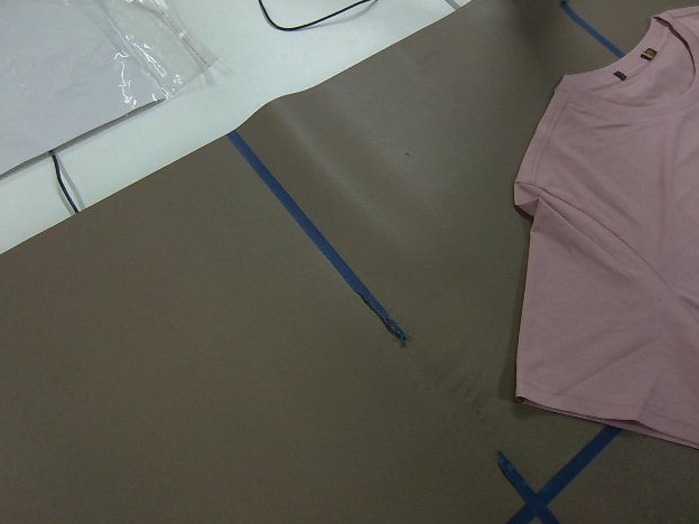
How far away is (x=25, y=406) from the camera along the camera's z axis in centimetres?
37.7

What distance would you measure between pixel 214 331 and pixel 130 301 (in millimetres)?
73

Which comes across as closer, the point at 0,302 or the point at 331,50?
the point at 0,302

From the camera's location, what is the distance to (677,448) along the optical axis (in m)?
0.38

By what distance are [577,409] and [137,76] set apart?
0.60m

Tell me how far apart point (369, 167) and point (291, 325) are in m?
0.17

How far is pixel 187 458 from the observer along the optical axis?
367mm

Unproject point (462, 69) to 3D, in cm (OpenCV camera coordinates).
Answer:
(11.6, -19.9, 53.9)

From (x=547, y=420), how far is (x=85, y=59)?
65.5 cm

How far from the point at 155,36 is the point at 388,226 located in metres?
0.45

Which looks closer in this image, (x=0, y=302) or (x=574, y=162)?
(x=0, y=302)

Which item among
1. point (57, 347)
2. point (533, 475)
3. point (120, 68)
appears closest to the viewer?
point (533, 475)

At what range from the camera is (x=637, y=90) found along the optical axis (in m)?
0.54

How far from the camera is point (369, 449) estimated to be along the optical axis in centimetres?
37.4

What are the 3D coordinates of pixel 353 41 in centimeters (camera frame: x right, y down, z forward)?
(0.5, -29.3, 69.4)

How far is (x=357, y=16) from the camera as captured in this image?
0.72 m

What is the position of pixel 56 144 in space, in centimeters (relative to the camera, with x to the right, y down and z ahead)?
(-33.4, -13.3, 59.5)

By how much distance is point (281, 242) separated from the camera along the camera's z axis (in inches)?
17.43

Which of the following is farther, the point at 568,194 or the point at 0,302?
the point at 568,194

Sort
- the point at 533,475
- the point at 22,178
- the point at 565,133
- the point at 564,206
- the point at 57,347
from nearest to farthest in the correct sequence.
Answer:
the point at 533,475, the point at 57,347, the point at 564,206, the point at 565,133, the point at 22,178

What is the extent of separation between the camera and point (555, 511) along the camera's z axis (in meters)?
0.36

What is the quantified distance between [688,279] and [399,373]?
0.873 feet

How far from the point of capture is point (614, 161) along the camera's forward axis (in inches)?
19.57
